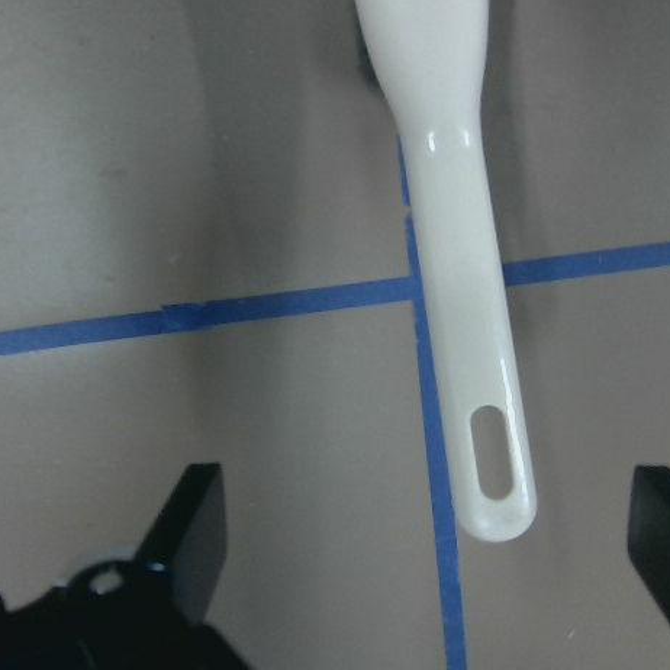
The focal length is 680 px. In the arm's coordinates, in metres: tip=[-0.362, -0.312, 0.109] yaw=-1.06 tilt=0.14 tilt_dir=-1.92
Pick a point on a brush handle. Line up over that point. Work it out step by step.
Brush handle: at (425, 21)
Going straight down, the gripper lands at: (385, 327)
Gap right in the image ≈ 0.007 m
Gap up in the image ≈ 0.107 m
Image right, in the arm's axes = (cos(yaw), sin(yaw)) = (cos(-1.06), sin(-1.06)) = (0.489, -0.872)
Image up, in the arm's axes = (-sin(yaw), cos(yaw)) = (0.872, 0.489)
Move = gap right × image right + gap up × image up = 0.007 × (0.489, -0.872) + 0.107 × (0.872, 0.489) = (0.097, 0.046) m
Target = tip + move = (-0.362, -0.312) + (0.097, 0.046) = (-0.265, -0.266) m
Distance to move = √(0.097² + 0.046²) = 0.107 m
Lined up before the move (within 0.02 m)? 0.107 ≥ 0.02, so no
